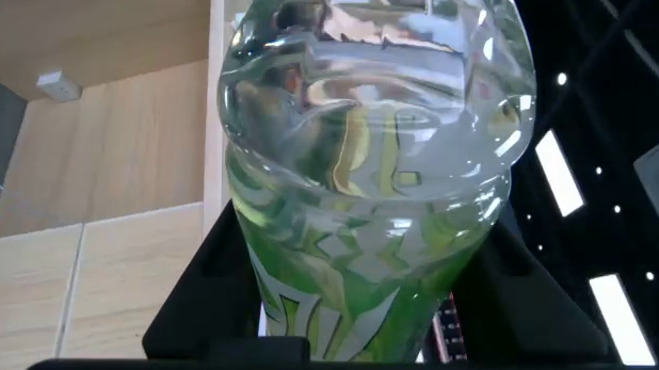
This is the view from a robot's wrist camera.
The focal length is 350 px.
sensor-to-spot at pixel (41, 216) distance	1.077 m
how much farther the spot at pixel (190, 77) is than the spot at pixel (126, 35)	0.161 m
the spot at pixel (65, 191) distance to camera	1.101 m
the spot at pixel (42, 287) depth value	0.329 m
